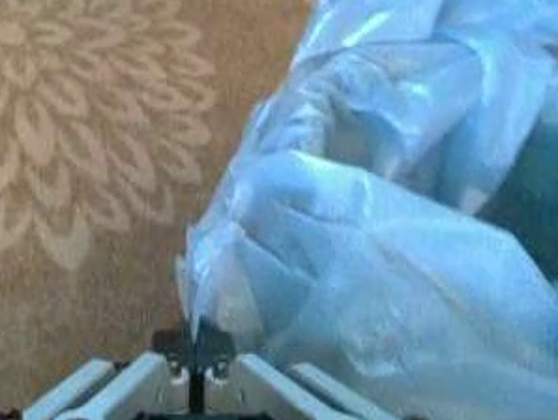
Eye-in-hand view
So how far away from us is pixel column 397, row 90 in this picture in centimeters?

23.2 centimeters

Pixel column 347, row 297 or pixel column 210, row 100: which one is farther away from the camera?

pixel column 210, row 100

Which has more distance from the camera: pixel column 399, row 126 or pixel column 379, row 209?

pixel column 399, row 126

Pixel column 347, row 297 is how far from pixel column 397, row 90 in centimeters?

7.9 centimeters

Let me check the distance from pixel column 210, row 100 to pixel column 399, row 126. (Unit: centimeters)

44.2 centimeters

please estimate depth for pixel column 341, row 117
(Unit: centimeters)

22.1 centimeters

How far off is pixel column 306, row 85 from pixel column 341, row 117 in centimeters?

1.5 centimeters

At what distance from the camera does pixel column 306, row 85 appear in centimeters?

22.1 centimeters

